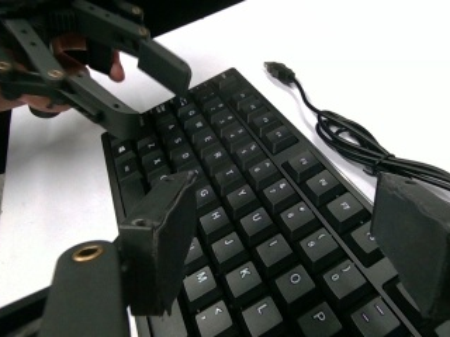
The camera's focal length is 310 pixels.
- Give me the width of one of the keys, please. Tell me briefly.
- 16 millimetres wide.
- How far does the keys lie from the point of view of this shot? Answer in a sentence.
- I'd say 171 millimetres.
